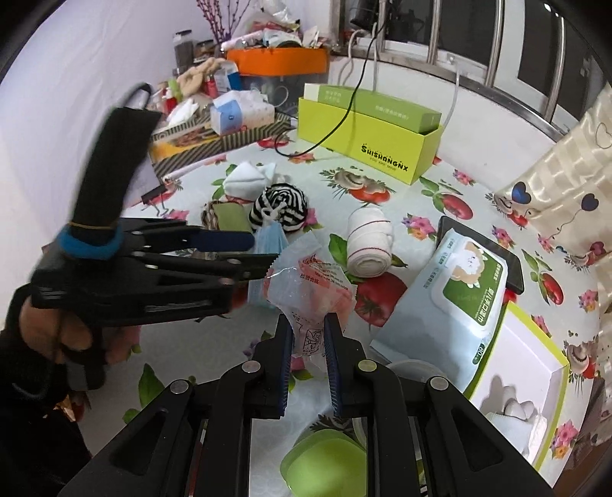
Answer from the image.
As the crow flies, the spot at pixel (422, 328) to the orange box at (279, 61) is 23.5 inches.
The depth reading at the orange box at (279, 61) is 16.0 inches.
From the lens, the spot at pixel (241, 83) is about 20.5 inches away.
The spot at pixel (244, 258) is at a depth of 6.2 inches.
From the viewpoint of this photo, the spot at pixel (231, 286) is 4.7 inches away.
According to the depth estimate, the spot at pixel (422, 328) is 6.1 inches from the camera.
